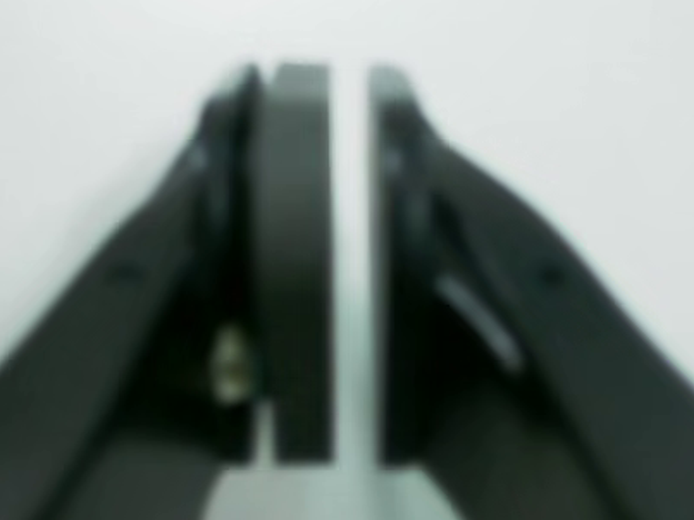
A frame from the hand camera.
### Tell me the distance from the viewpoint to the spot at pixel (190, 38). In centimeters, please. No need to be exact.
14 centimeters

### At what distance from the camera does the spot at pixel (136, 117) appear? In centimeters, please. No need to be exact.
14 centimeters

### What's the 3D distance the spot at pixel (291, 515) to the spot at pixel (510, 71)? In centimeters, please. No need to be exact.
7 centimeters

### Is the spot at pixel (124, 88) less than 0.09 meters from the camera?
No

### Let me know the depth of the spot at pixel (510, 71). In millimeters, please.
129 millimeters

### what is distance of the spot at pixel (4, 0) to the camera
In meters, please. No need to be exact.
0.14 meters

